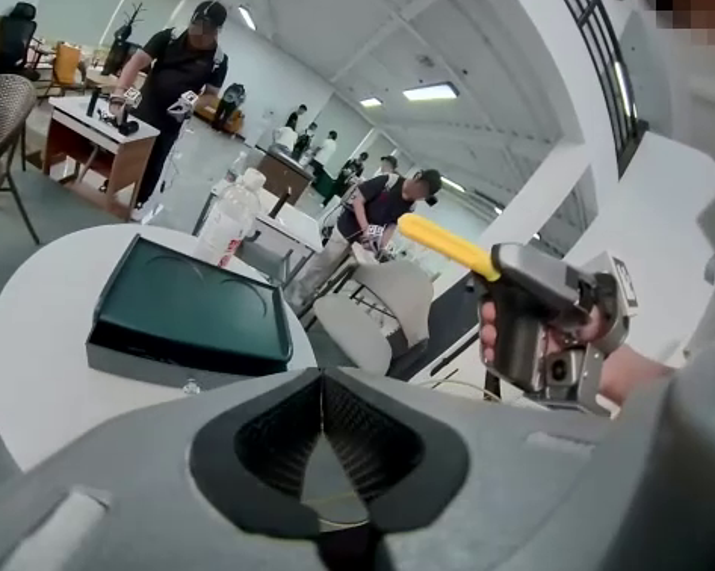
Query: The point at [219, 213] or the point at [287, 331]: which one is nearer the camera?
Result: The point at [219, 213]
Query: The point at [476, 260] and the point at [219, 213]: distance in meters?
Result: 0.307 meters
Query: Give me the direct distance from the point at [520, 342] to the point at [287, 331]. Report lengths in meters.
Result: 0.284 meters
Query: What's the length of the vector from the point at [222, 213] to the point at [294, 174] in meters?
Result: 3.127 meters
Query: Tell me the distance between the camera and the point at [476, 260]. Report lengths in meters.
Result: 0.162 meters
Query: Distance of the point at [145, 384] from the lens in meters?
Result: 0.186 meters
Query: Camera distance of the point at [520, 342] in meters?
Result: 0.178 meters
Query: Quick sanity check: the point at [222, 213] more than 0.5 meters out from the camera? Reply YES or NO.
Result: NO
